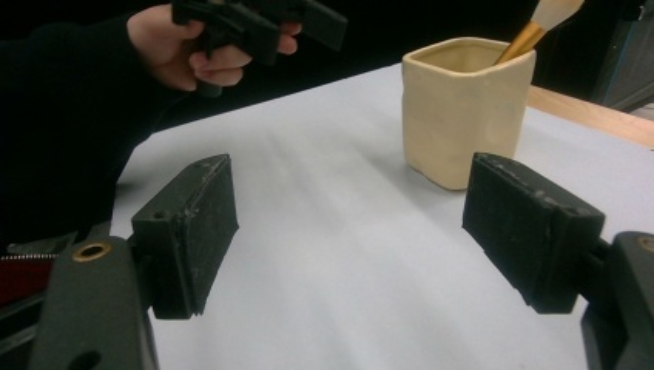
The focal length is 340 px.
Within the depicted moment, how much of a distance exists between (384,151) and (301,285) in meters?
0.194

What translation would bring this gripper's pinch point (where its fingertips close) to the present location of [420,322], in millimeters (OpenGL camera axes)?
(50, -81, -98)

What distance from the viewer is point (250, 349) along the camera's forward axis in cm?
21.3

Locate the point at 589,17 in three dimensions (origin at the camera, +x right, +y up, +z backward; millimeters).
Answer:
(969, 614, -1224)

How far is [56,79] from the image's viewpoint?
0.299 meters

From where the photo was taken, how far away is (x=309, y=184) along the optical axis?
0.352m

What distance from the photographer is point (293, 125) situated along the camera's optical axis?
0.470 meters

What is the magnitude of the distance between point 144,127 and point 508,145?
0.357 m

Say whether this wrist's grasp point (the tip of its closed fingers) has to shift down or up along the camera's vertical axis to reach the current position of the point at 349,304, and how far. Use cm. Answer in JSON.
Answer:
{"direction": "down", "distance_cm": 7.5}

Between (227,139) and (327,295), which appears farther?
(227,139)

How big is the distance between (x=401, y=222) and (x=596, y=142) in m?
0.232

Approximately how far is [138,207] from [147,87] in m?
0.128

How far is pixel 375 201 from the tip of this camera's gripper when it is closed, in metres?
0.205

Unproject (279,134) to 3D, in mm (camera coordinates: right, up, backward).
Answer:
(-63, 67, -453)

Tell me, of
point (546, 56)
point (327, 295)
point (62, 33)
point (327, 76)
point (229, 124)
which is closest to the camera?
point (327, 295)

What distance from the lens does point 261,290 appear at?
0.249 meters

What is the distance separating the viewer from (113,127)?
0.333 metres

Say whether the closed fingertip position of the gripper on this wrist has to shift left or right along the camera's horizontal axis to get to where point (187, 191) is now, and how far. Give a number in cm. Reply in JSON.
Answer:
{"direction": "left", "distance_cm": 4.2}

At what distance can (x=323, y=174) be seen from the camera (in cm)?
36.2

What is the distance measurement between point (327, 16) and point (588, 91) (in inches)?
60.58

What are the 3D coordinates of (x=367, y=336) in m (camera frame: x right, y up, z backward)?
(0.026, -0.095, -0.208)

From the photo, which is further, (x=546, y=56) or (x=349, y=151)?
(x=546, y=56)

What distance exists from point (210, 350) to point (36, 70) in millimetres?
288

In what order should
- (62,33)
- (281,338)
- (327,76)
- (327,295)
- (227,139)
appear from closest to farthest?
(281,338)
(327,295)
(62,33)
(227,139)
(327,76)

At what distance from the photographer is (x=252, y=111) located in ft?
1.745

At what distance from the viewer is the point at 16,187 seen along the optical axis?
1.046 ft
